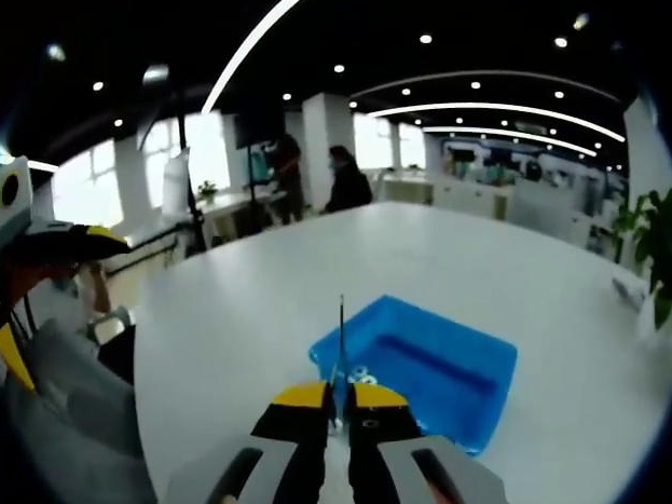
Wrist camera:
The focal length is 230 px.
Query: What's the length of the vector from the container at pixel (432,371) to pixel (236,157)?
[A] 4.84 m
[B] 8.37 m
[C] 14.47 m
Result: A
Query: Camera-to-container at pixel (432,371) range?
[A] 0.02 m
[B] 0.04 m
[C] 0.21 m
[D] 0.10 m
Result: C
Query: Could you figure out which of pixel (268,304) and pixel (236,157) is farther away?
[A] pixel (268,304)
[B] pixel (236,157)
Result: B
Query: At what distance from the camera does pixel (441,198) appear?
[A] 0.53 m
[B] 2.50 m
[C] 1.15 m
Result: B
Query: How far apart are pixel (399,246) and pixel (441,198) in real space, point to point?
[A] 1.45 m
[B] 2.32 m
[C] 5.97 m
[D] 3.72 m
Result: B
Query: Check whether the distance from the camera to pixel (462,113) is below 9 m.
[A] No
[B] Yes
Result: B
